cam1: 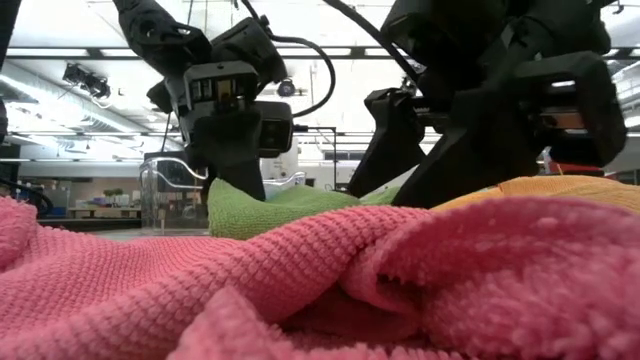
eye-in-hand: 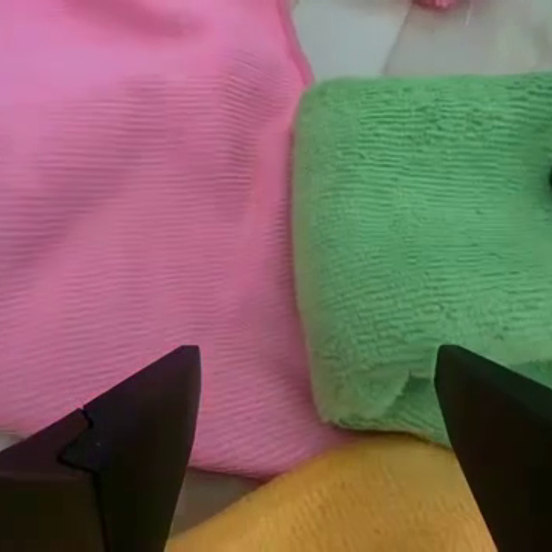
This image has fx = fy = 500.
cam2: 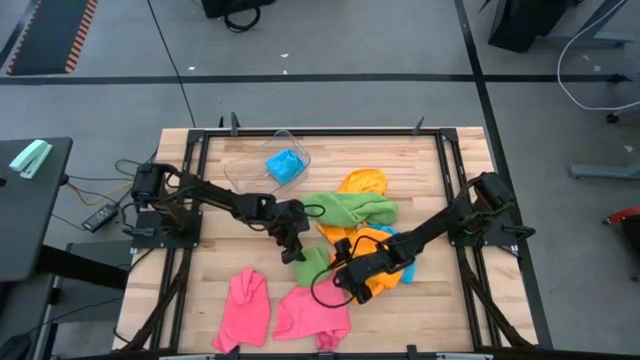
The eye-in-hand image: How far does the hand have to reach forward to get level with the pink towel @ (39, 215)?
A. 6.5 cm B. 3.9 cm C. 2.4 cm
B.
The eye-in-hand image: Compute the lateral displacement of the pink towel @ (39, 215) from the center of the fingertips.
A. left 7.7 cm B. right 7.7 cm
A.
